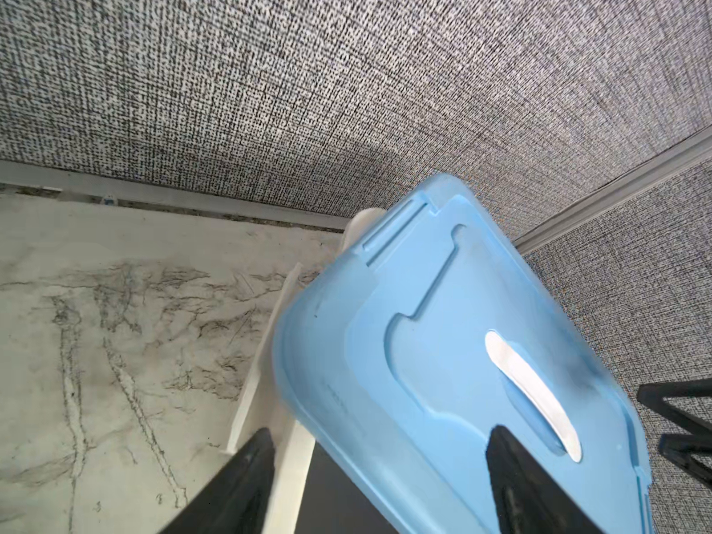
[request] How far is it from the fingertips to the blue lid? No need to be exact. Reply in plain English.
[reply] 2 inches.
